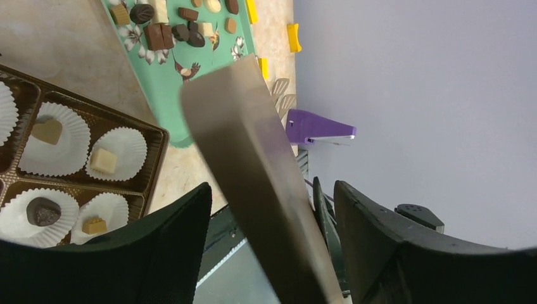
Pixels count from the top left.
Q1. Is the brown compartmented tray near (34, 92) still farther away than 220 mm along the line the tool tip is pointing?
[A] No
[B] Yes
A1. A

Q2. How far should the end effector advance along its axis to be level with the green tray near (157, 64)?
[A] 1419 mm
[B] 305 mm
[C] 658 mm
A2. B

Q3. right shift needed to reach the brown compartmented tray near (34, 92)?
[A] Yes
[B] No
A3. B

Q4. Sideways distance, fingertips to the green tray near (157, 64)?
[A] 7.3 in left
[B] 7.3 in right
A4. A

